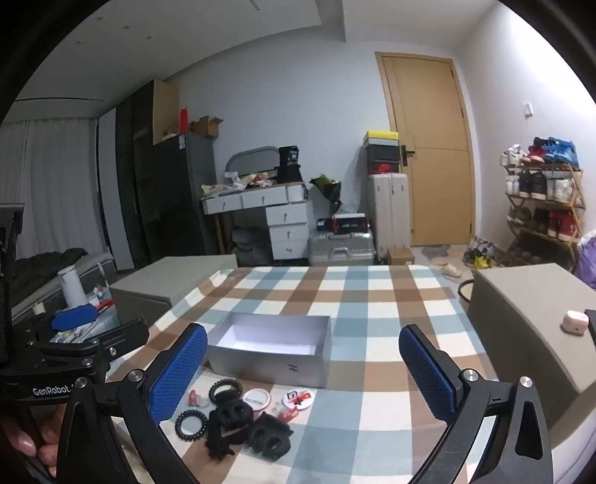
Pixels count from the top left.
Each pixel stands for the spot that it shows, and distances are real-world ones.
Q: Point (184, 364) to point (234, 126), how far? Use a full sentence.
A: Point (234, 126) lies at a distance from point (184, 364) of about 2.593 m.
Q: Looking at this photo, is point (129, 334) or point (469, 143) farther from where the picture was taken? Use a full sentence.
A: Between point (129, 334) and point (469, 143), the more distant from the lens is point (469, 143).
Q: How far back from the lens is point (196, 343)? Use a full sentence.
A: The camera is separated from point (196, 343) by 0.096 m.
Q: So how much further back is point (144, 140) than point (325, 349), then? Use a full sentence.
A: Subtracting the depth of point (325, 349) from that of point (144, 140) gives 1.572 m.
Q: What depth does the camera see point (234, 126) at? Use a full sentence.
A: The scene depth at point (234, 126) is 2.101 m.
